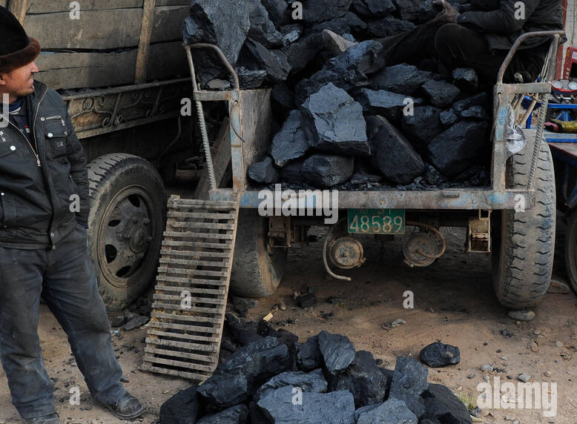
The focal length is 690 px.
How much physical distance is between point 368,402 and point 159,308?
5.29 ft

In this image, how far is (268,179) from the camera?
172 inches

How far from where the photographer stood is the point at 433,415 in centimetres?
347

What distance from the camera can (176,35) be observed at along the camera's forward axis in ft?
19.3

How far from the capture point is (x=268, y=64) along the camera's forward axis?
4.61 m

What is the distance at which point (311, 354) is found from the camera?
3.83 metres

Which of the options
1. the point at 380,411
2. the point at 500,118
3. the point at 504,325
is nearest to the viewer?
the point at 380,411

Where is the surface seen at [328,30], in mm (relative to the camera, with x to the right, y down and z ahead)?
(286, -1302, 5000)

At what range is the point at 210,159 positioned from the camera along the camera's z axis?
4285 millimetres

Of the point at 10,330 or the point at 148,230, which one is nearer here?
the point at 10,330

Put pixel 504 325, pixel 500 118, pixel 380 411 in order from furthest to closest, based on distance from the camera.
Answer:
1. pixel 504 325
2. pixel 500 118
3. pixel 380 411

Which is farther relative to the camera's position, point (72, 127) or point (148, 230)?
point (148, 230)

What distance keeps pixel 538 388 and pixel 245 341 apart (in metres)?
1.81

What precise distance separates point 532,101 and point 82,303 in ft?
9.56

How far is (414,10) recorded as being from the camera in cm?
532

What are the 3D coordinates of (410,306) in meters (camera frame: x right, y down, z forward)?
(0.92, 0.71, 5.17)

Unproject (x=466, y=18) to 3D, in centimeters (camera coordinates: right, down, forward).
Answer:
(112, -121, 438)

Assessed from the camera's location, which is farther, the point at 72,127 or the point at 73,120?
the point at 73,120

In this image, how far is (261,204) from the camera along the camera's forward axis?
4.27 m

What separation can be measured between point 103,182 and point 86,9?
1.22 meters

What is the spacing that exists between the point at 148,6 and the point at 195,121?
1228 mm

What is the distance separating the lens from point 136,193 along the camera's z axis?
519 centimetres

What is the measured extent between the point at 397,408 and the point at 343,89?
2.24 m
